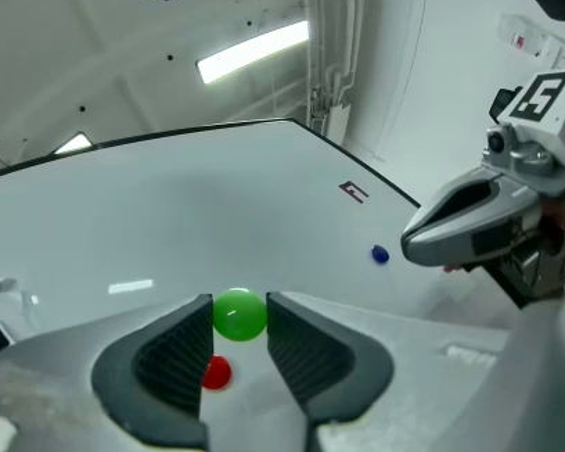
<question>Estimate the camera's range to the green magnet located at (240, 315).
(A) 73 mm
(B) 177 mm
(C) 114 mm</question>
<answer>(C)</answer>
<question>What's the camera's distance to the red magnet located at (216, 373)?
(A) 160 mm
(B) 323 mm</question>
<answer>(A)</answer>
<question>Can you tell me which is farther away, the spot at (118, 67) or the spot at (168, 336)?
(A) the spot at (118, 67)
(B) the spot at (168, 336)</question>
<answer>(A)</answer>
<question>Estimate the distance that separates the spot at (57, 81) and the red magnet located at (216, 373).
(A) 1291 mm
(B) 2340 mm
(C) 393 mm
(D) 712 mm</question>
<answer>(B)</answer>
<question>distance camera the spot at (274, 158)
(A) 268 mm
(B) 1052 mm
(C) 423 mm
(D) 667 mm</question>
<answer>(C)</answer>
<question>the spot at (57, 81) further from lens than the spot at (382, 64)
(A) Yes
(B) No</question>
<answer>(B)</answer>
